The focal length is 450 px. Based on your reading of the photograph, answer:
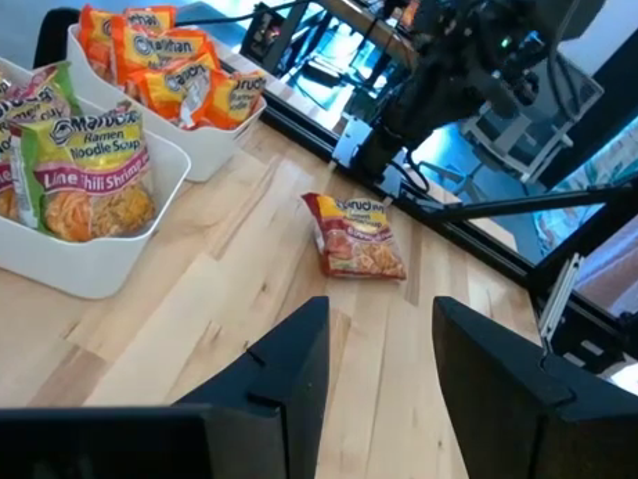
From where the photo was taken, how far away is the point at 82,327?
1.131 ft

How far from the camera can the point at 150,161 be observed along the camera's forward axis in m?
0.42

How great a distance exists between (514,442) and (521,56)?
1.673 ft

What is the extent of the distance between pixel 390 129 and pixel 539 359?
646mm

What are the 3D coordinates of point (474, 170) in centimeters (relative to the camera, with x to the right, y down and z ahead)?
(107.4, -47.4, 304.8)

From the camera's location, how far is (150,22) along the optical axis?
51.6 cm

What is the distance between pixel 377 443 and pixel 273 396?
15.14 inches

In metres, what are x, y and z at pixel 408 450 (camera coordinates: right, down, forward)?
(0.085, 0.198, 0.414)

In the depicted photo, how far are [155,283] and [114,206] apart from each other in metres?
0.08

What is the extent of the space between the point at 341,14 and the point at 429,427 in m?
1.87

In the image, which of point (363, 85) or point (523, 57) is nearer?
point (523, 57)

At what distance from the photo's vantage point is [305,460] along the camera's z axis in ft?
0.25

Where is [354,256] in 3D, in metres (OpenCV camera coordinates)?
(0.043, 0.020, 0.530)

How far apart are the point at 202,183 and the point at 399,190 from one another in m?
0.34

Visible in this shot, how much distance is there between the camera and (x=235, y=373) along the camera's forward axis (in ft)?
0.23

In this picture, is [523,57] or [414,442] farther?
[523,57]

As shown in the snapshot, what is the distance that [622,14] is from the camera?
3441mm

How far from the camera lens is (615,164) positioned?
138.28 inches

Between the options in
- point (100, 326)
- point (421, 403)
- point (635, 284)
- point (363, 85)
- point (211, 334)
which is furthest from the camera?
point (363, 85)

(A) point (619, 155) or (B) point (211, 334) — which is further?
(A) point (619, 155)

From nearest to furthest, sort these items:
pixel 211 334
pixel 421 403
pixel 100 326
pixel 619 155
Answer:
pixel 100 326 → pixel 211 334 → pixel 421 403 → pixel 619 155

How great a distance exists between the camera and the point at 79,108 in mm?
390

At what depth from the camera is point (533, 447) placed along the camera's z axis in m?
0.06
